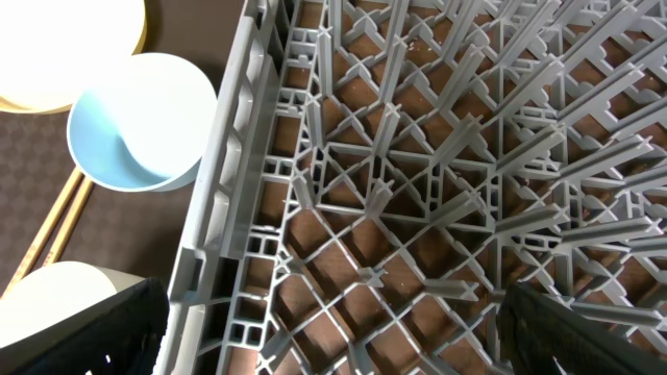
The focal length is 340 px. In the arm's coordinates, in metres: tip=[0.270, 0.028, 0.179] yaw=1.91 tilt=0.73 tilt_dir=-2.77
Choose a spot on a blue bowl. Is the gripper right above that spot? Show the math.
Blue bowl: at (141, 119)
Where the gripper would land: (335, 298)
Error right in the picture ~ -0.177 m
Error up in the picture ~ 0.151 m
Picture right, in the arm's axes = (cos(yaw), sin(yaw)) = (cos(1.91), sin(1.91)) = (-0.333, 0.943)
Picture up, in the arm's axes = (-sin(yaw), cos(yaw)) = (-0.943, -0.333)
Move = error right * picture right + error up * picture up = -0.177 * (-0.333, 0.943) + 0.151 * (-0.943, -0.333) = (-0.083, -0.217) m
New position = tip + move = (0.270, 0.028) + (-0.083, -0.217) = (0.187, -0.189) m
Distance to move = sqrt((-0.083)**2 + (-0.217)**2) = 0.232 m
Lined up (within 0.02 m)? 0.232 >= 0.02, so no
